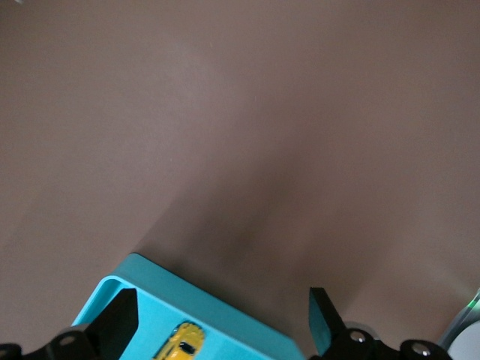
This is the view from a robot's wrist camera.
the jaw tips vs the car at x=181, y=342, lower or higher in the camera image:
higher
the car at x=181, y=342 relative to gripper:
79 mm left / 193 mm down / 242 mm forward
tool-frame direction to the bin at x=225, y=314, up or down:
down
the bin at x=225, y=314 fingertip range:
265 mm
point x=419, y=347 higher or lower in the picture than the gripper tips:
lower
